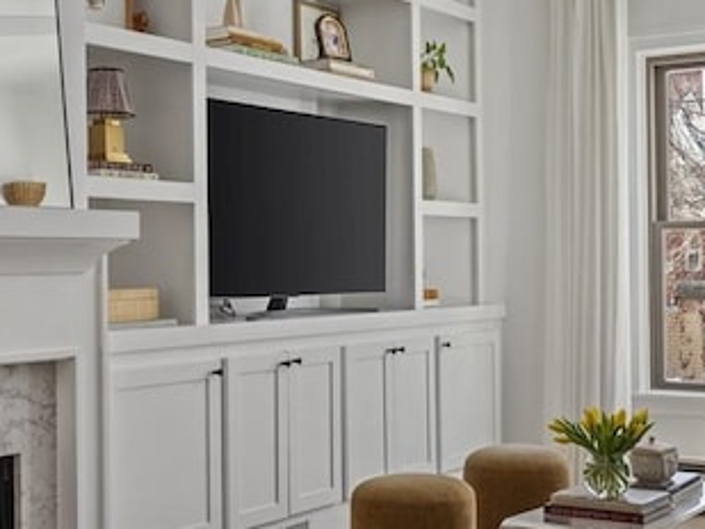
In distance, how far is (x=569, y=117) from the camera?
6.05 m

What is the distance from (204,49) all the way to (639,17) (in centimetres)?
249

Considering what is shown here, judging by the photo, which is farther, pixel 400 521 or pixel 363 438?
pixel 363 438

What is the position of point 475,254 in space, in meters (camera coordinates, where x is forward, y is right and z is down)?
(6.20, 0.61, -0.05)

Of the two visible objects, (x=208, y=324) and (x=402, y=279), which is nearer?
(x=208, y=324)

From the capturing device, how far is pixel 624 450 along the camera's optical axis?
144 inches

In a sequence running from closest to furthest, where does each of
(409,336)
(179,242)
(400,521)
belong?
(400,521) → (179,242) → (409,336)

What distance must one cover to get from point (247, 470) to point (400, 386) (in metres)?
1.06

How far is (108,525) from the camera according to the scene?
3.76 m

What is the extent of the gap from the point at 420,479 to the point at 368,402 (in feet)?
4.01

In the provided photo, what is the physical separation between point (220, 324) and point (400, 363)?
1200 millimetres

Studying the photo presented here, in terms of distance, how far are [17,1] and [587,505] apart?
6.97 feet

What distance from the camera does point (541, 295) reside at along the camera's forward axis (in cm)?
621

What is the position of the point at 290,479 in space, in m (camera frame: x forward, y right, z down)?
(4.71, -0.23, 0.81)

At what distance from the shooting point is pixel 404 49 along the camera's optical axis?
5628mm

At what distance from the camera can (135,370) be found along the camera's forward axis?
4.02m

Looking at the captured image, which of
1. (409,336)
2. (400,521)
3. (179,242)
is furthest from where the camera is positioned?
(409,336)

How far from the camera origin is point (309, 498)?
15.8 feet

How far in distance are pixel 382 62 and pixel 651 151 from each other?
144cm

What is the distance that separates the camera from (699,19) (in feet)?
19.0

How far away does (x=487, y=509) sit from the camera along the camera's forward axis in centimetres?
452

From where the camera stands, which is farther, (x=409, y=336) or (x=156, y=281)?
(x=409, y=336)

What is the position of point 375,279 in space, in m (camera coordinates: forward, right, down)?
(5.50, 0.10, 0.07)
